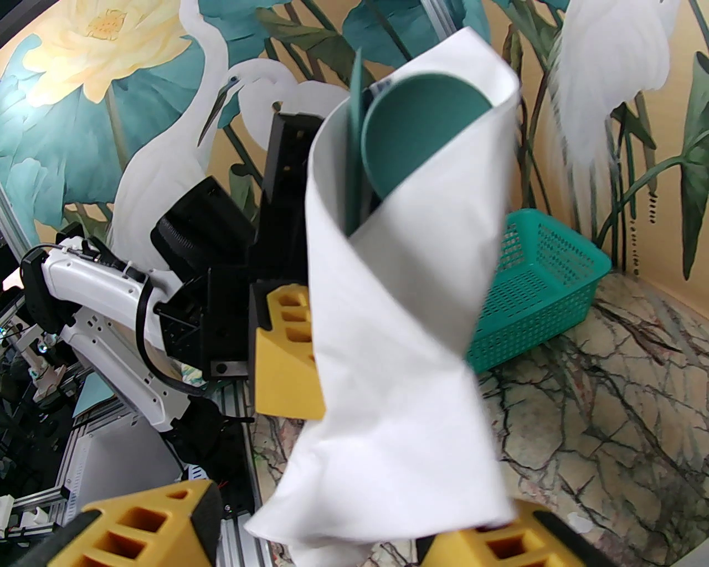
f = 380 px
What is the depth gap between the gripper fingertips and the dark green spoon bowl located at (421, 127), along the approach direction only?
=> 43 mm.
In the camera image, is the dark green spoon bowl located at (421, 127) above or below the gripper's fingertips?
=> In the camera image, the dark green spoon bowl located at (421, 127) is above the gripper's fingertips.
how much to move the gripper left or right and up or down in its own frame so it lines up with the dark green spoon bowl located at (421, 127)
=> Go 25 mm to the right and 81 mm up.
